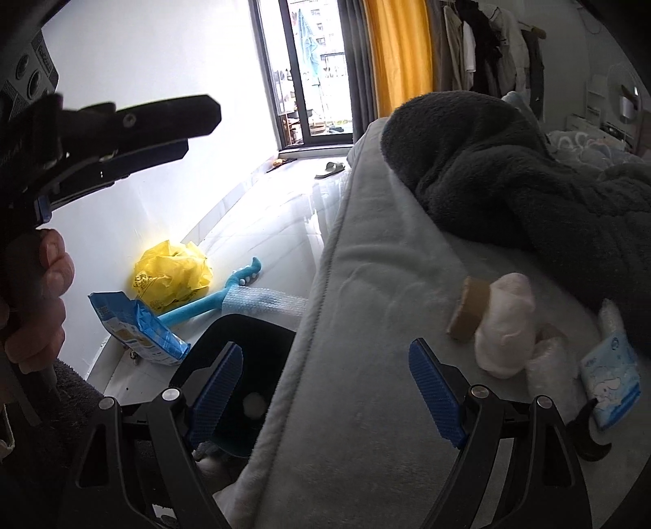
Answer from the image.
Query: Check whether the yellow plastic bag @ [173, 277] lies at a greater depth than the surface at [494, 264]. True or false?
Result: True
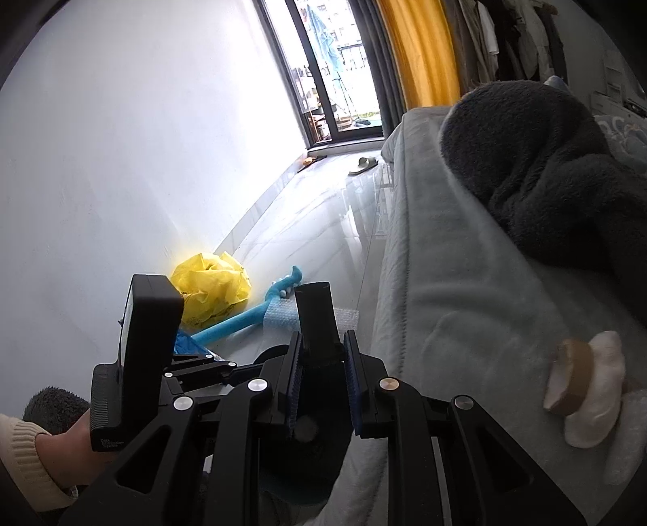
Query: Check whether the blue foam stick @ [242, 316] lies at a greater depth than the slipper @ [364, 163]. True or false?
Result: False
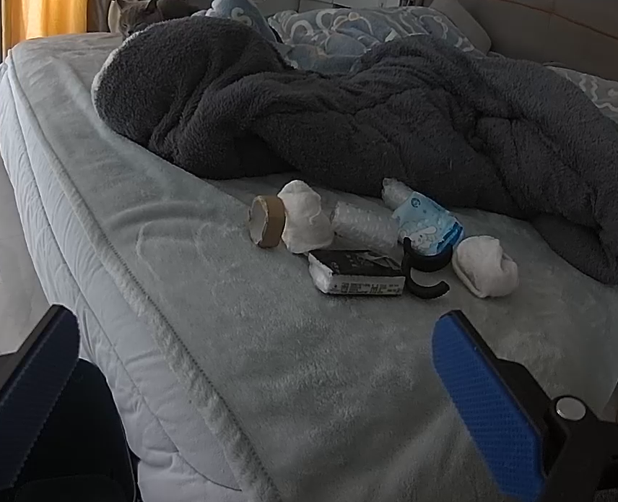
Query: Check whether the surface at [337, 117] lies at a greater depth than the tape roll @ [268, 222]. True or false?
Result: True
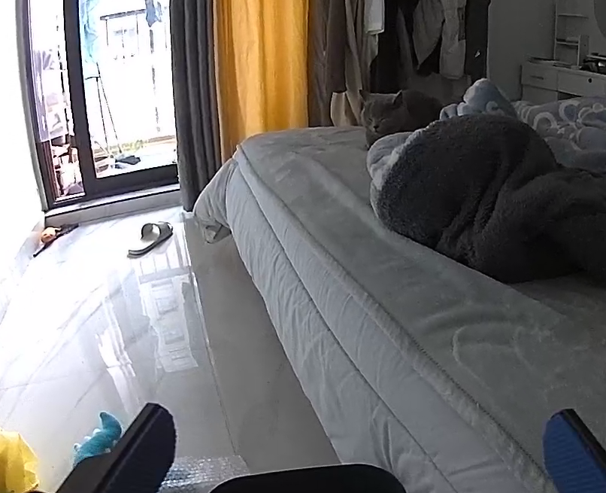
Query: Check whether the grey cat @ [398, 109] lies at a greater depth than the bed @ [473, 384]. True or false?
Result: True
